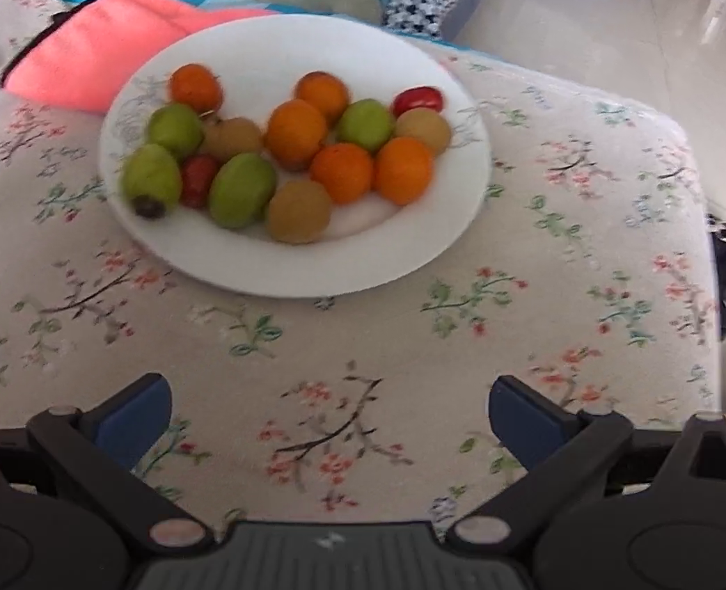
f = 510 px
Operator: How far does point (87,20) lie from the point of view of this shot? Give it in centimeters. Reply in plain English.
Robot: Looking through the camera, point (87,20) is about 27.5 centimeters away.
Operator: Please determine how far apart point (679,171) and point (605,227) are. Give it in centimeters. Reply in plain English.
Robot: Measured in 3D, the distance from point (679,171) to point (605,227) is 10.8 centimeters.
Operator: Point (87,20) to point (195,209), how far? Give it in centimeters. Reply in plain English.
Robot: The direct distance between point (87,20) and point (195,209) works out to 18.3 centimeters.
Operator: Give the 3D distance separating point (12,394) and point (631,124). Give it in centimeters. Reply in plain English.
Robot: From point (12,394) to point (631,124) it is 41.2 centimeters.
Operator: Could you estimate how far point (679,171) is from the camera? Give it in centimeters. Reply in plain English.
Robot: The distance from the camera to point (679,171) is 31.4 centimeters.
